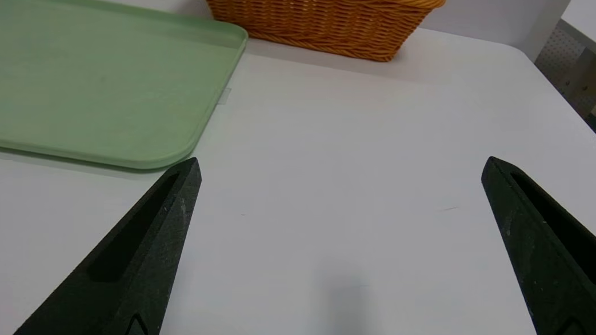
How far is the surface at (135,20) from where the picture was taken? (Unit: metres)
0.449 m.

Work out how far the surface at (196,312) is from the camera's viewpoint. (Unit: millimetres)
189 mm.

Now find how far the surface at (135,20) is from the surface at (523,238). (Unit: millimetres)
476 mm.

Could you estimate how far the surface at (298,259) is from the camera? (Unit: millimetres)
223 mm.

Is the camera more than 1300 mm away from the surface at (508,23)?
No.

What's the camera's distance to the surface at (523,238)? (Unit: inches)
3.6 in.

